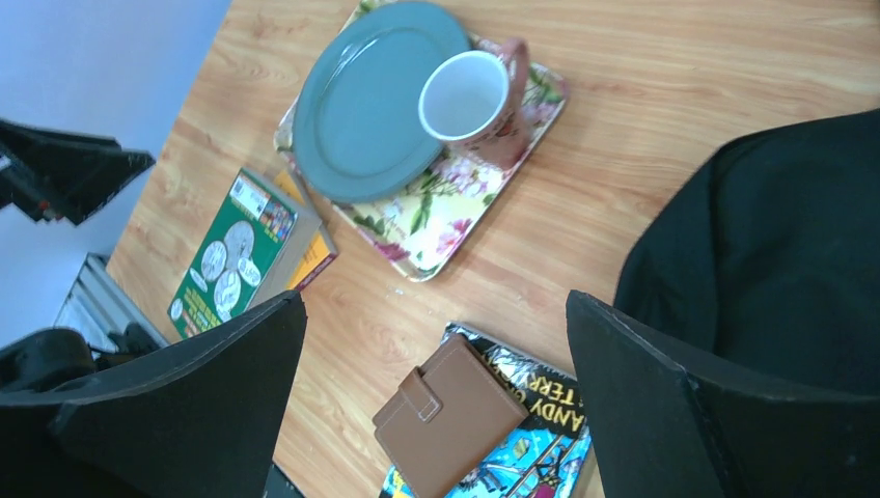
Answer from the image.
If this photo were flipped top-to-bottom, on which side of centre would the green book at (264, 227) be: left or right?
left
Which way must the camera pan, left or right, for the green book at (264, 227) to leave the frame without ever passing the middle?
right
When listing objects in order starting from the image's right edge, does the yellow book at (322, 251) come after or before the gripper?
after
